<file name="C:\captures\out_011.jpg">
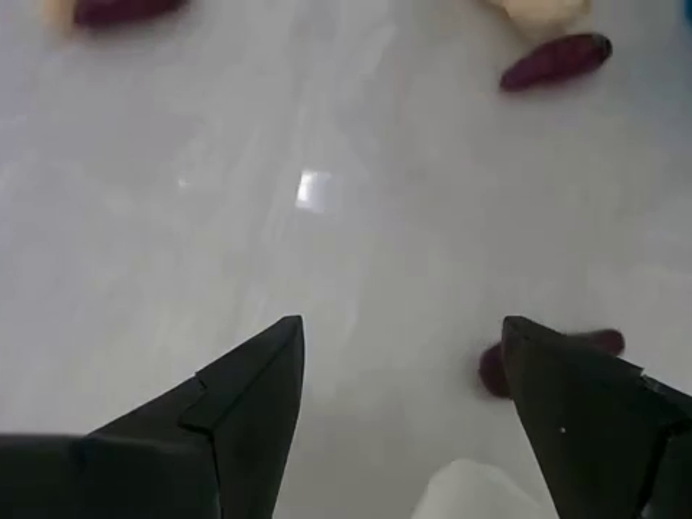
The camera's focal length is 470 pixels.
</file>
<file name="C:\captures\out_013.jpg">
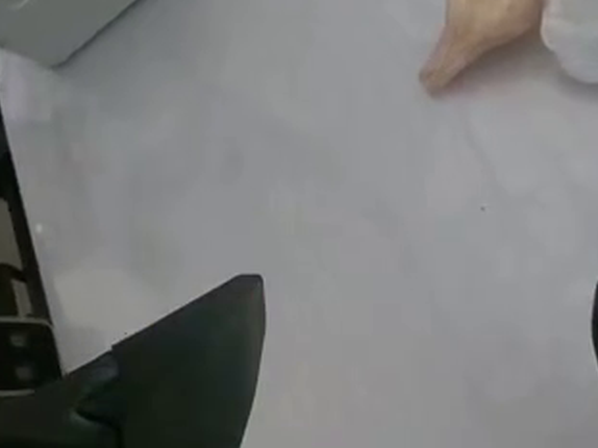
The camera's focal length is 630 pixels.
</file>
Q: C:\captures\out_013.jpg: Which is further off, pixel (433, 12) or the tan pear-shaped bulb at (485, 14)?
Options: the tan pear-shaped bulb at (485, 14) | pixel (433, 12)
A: pixel (433, 12)
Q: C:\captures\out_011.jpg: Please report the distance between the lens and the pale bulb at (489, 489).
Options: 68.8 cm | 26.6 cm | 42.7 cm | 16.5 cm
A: 16.5 cm
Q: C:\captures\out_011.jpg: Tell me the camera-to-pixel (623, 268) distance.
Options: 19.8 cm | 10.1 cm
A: 19.8 cm
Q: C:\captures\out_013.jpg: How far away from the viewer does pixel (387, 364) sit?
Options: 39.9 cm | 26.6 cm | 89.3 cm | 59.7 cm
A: 26.6 cm
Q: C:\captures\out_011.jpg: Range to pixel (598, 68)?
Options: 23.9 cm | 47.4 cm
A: 23.9 cm
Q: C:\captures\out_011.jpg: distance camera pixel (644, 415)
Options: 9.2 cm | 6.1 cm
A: 6.1 cm
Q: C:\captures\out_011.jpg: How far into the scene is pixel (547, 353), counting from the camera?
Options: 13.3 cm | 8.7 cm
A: 8.7 cm
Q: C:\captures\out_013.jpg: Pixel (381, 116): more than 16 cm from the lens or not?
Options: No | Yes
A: Yes
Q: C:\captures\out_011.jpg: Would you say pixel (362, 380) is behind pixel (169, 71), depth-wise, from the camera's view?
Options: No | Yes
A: No
